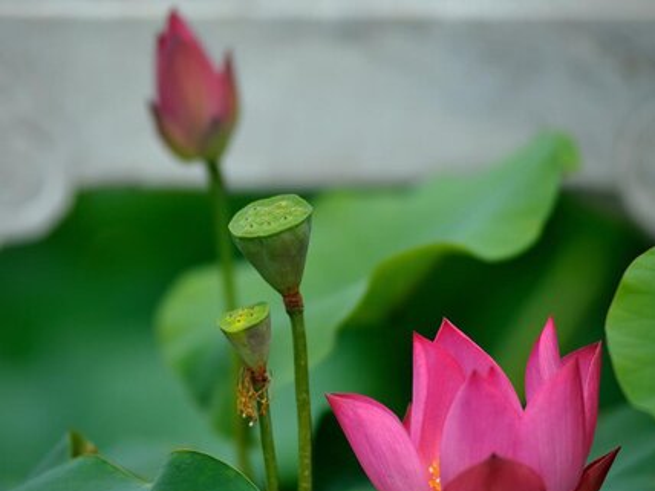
farther from lens, the green stem at (228, 295) or point (100, 314) - point (100, 314)
the closed bud petal at (192, 95) depth value - 5.6 feet
measured distance the green stem at (228, 295) to the closed bud petal at (192, 95) - 0.6 feet
3D dist point (518, 297) to point (100, 314) - 1.6 feet
3D dist point (605, 87) to point (342, 378) - 1.6 feet
